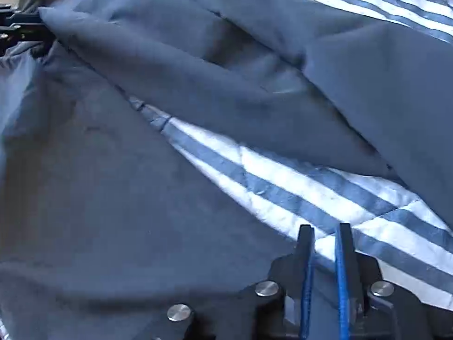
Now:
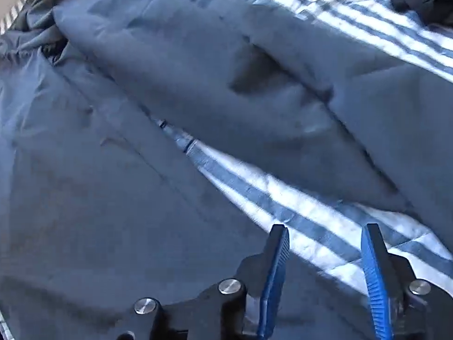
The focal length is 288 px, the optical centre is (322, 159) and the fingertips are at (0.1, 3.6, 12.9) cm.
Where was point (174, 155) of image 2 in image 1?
[151, 136]
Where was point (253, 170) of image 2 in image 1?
[226, 142]
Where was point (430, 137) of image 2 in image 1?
[408, 94]
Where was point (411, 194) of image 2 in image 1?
[393, 158]
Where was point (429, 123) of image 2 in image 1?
[407, 79]
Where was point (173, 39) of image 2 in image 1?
[150, 25]
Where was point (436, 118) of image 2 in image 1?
[414, 73]
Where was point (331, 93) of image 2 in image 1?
[304, 59]
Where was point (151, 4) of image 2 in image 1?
out of view
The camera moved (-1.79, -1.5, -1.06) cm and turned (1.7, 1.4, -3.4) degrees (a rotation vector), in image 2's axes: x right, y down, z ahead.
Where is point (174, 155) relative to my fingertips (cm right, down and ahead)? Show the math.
Match in image 1: (151, 136)
Lens distortion: too large to triangulate
Depth ≈ 16.9 cm
Right of the camera ≈ -9.6 cm
Down from the camera ≈ -0.2 cm
Offset = (right, down, depth) - fingertips = (-9.6, -0.2, 16.9) - (0.1, 3.6, 12.9) = (-9.7, -3.8, 4.0) cm
Between the fingers? no
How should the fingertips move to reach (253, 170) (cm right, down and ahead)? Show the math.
Match in image 1: (226, 142)
Lens distortion: too large to triangulate
Depth ≈ 17.3 cm
Right of the camera = (x - centre x) · depth / focal length = (253 - 322) · 17.3 / 288 = -4.1 cm
Down from the camera = (y - centre y) · depth / focal length = (170 - 159) · 17.3 / 288 = 0.7 cm
Offset = (right, down, depth) - fingertips = (-4.1, 0.7, 17.3) - (0.1, 3.6, 12.9) = (-4.2, -2.9, 4.4) cm
Between the fingers? no
